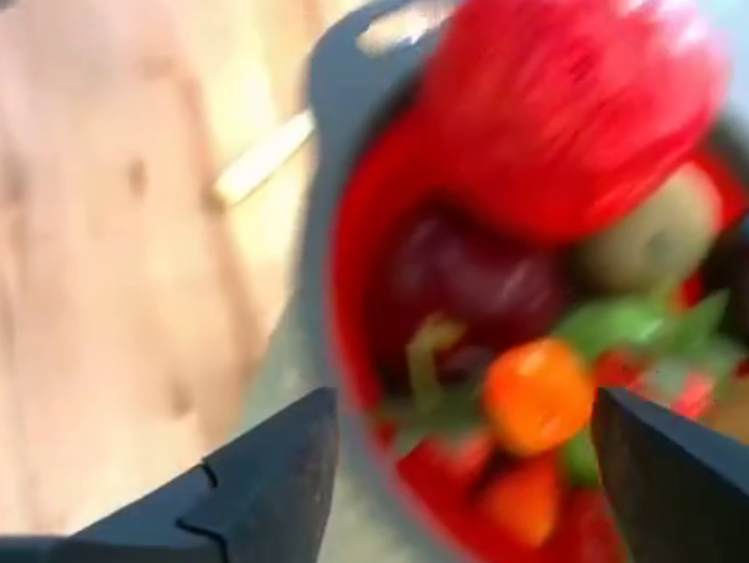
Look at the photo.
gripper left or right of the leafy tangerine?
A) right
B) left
B) left
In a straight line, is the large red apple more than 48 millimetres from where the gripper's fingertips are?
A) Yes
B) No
A) Yes
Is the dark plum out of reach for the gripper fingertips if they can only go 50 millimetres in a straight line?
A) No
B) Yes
B) Yes
